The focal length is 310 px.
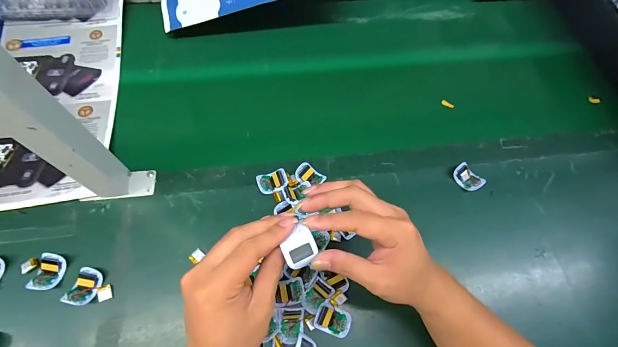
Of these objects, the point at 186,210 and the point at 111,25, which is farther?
the point at 111,25

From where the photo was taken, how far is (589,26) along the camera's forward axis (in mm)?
604

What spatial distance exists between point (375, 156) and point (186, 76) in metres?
0.403

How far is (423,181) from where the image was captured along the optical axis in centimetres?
46.7

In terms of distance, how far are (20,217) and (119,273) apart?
16.2cm

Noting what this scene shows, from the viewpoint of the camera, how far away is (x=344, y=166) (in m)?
0.479

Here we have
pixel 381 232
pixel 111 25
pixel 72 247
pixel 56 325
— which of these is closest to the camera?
pixel 381 232

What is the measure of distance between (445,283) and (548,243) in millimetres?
245

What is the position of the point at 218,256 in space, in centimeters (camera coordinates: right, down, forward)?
(-7.5, 6.9, 25.4)

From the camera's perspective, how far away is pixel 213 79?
0.645 meters

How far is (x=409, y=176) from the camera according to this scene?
0.469m

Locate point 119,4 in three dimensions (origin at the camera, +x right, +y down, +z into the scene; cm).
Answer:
(-36.8, -33.0, 60.0)

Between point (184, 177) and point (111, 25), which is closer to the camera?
point (184, 177)

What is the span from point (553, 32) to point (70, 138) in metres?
0.937

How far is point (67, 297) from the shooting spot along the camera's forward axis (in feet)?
1.198

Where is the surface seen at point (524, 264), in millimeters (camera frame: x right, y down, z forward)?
(299, 126, 427)

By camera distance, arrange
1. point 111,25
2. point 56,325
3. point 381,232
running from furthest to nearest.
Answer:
point 111,25 → point 56,325 → point 381,232

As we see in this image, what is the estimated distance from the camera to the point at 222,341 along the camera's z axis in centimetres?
24.2

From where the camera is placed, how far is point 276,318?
1.223 ft

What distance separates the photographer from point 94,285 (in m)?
0.381

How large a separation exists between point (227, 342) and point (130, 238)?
0.249m

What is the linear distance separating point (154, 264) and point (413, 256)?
1.070 feet
